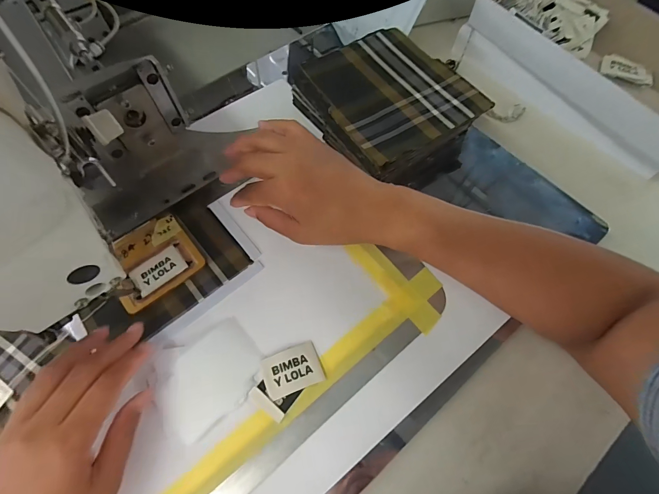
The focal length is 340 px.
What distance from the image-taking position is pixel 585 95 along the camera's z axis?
410 millimetres

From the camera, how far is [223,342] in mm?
295

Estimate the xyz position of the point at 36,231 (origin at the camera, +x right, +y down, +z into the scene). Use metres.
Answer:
(-0.143, -0.008, 0.164)

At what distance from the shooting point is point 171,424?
267mm

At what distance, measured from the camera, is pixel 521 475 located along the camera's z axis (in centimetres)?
26.7

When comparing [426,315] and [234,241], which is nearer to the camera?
[426,315]

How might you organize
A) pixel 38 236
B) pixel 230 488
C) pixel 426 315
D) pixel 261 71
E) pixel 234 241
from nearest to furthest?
1. pixel 38 236
2. pixel 230 488
3. pixel 426 315
4. pixel 234 241
5. pixel 261 71

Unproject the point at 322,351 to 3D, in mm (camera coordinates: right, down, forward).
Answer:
(-6, 92, 297)

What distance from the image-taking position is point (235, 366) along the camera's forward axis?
0.29 meters

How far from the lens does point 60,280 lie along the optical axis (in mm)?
204

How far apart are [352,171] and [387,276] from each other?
108 mm

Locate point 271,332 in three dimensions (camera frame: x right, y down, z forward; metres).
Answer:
(-0.052, 0.077, 0.303)

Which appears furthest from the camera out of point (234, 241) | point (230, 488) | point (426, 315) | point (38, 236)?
point (234, 241)

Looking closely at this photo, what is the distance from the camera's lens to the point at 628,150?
1.286ft

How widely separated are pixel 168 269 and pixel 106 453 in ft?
0.51

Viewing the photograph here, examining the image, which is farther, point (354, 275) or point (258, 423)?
point (354, 275)

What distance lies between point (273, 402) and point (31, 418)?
0.16 m

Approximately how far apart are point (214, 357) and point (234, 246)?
0.11 metres

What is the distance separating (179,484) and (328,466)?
11.3cm

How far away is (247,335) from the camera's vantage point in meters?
0.30

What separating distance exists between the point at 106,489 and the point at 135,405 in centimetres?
5.1

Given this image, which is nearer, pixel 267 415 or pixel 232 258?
pixel 267 415

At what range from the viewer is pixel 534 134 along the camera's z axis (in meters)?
0.43
